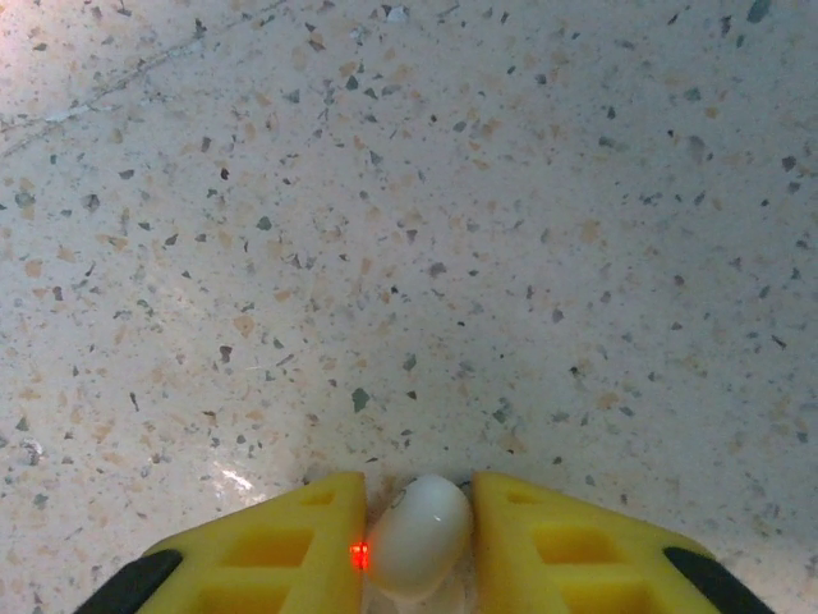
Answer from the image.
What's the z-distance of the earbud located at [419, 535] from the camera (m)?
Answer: 0.083 m
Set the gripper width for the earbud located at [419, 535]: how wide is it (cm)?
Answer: 1.4 cm
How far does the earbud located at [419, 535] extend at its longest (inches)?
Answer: 0.8 in
